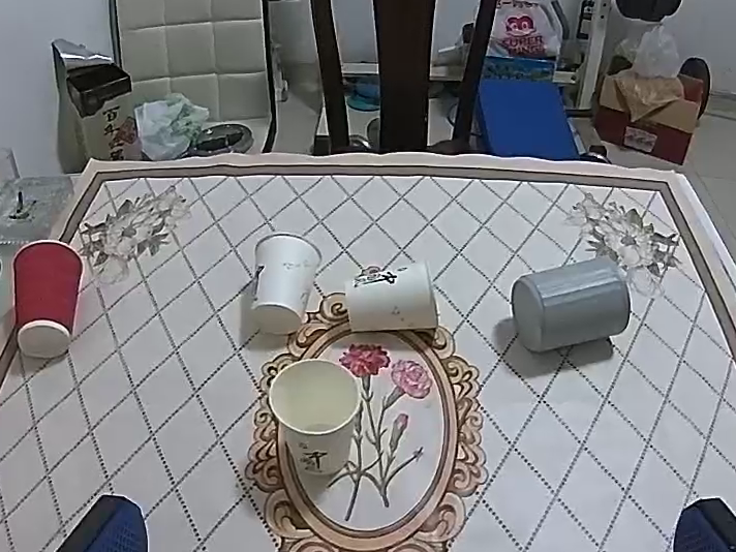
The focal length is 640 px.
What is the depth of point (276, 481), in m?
0.565
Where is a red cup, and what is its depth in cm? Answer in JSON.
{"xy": [42, 268], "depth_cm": 64.1}
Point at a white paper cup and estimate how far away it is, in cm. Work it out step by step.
Position in the image: (312, 394)
Edges: (275, 417), (357, 417)
Apparent size = 357 - 275 = 82 px
True size: about 6.8 cm
Distance from the camera = focal length * true size / apparent size = 640 * 6.8 / 82 = 53.1 cm
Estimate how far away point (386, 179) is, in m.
0.894
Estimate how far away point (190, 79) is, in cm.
154.6
